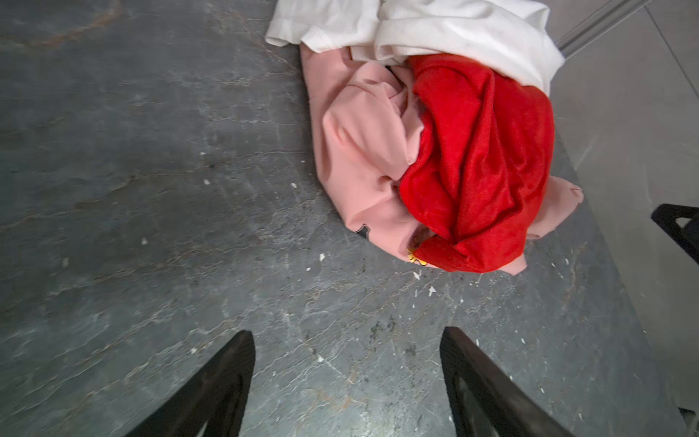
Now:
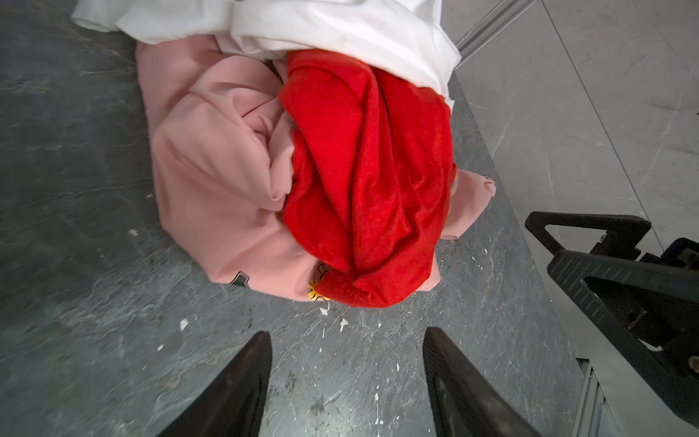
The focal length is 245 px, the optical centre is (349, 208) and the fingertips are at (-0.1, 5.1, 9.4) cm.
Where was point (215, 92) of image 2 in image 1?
[370, 84]
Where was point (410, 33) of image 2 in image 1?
[524, 40]
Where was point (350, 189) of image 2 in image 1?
[463, 164]
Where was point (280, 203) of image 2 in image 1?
[403, 171]
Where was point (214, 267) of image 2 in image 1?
[349, 216]
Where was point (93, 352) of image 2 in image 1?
[272, 260]
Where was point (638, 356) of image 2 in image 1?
out of view
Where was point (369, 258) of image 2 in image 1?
[473, 224]
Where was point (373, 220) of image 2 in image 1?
[482, 190]
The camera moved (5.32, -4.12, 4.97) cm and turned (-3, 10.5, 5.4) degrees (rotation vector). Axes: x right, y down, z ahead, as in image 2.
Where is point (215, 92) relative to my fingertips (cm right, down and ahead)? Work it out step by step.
In image 1: (370, 84)
Lens distortion: small
Without the rotation = (370, 84) rotated by (3, -10.5, -5.4) degrees = (312, 67)
Disparity in x = 312 − 215 = 97 px
Pixels from centre = 312 − 349 = -37 px
Depth = (focal length × move right − pixels from centre × move ahead) ÷ disparity = (245 × 5.32 − (-37) × 4.97) ÷ 97 = (1303.4 − (-183.89)) ÷ 97 = 1487.29 ÷ 97 = 15.3 cm
Right of the camera ≈ -8.4 cm
Down from the camera ≈ -6.8 cm
Offset = (right, down, depth) − fingertips = (-8.4, -6.8, 15.3) − (-0.1, 5.1, 9.4) = (-8.3, -11.9, 5.9) cm
Would the fingertips close on that exact spot? no
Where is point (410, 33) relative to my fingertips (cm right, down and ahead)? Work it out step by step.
In image 1: (524, 40)
Lens distortion: small
Without the rotation = (524, 40) rotated by (3, -10.5, -5.4) degrees = (453, 26)
Disparity in x = 453 − 410 = 43 px
Pixels from centre = 453 − 349 = 104 px
Depth = (focal length × move right − pixels from centre × move ahead) ÷ disparity = (245 × 5.32 − 104 × 4.97) ÷ 43 = (1303.4 − 516.88) ÷ 43 = 786.52 ÷ 43 = 18.3 cm
Right of the camera ≈ 4.6 cm
Down from the camera ≈ -12.2 cm
Offset = (right, down, depth) − fingertips = (4.6, -12.2, 18.3) − (-0.1, 5.1, 9.4) = (4.7, -17.3, 8.9) cm
Would the fingertips close on that exact spot? no
